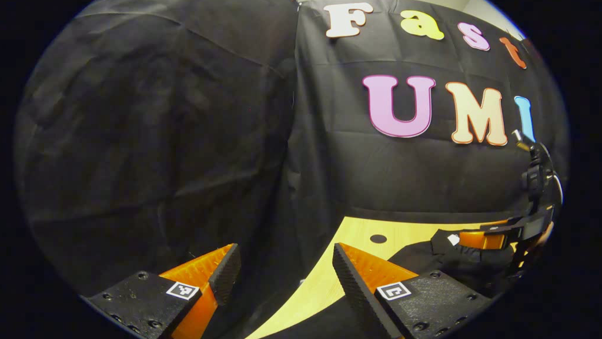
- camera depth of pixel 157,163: 24.1 cm
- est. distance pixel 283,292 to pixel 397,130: 94.0 cm
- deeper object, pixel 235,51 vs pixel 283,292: pixel 283,292
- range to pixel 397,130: 68.0 cm
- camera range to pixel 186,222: 30.3 cm
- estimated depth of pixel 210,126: 35.9 cm
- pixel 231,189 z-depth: 44.9 cm
